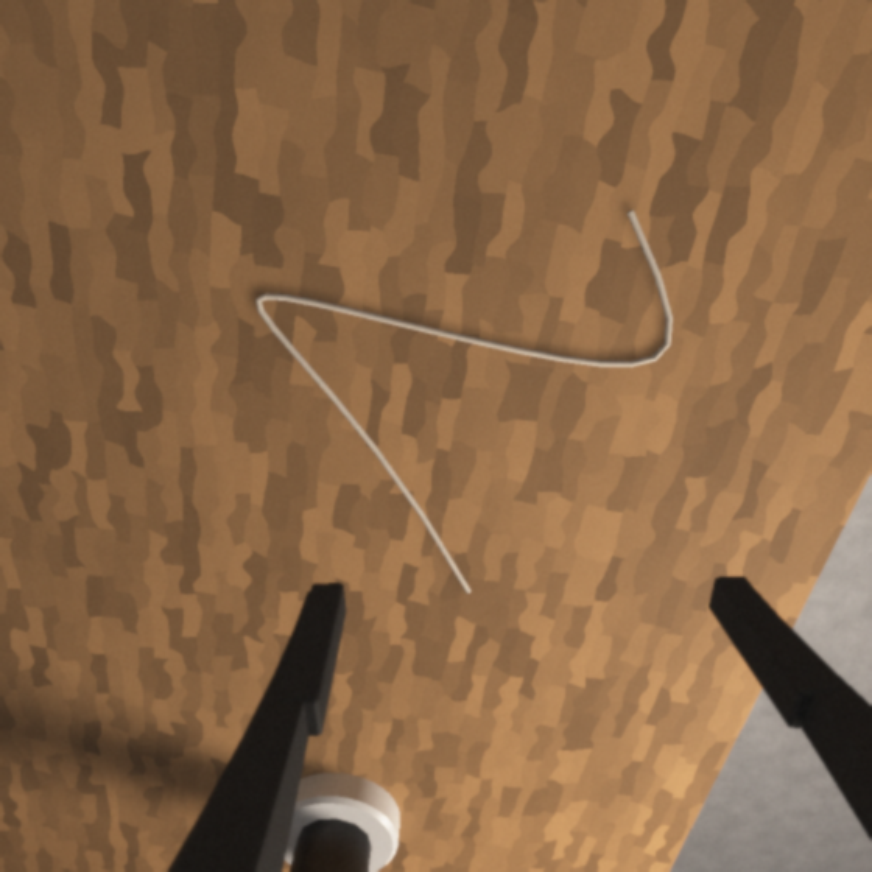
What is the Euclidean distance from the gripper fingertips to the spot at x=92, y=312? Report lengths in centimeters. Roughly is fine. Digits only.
27
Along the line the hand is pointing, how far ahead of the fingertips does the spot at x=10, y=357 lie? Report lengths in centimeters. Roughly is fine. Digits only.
19
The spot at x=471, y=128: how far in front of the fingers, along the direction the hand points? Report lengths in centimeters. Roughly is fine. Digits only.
19
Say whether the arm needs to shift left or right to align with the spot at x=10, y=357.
left
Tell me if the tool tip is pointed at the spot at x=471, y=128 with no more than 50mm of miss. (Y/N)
N
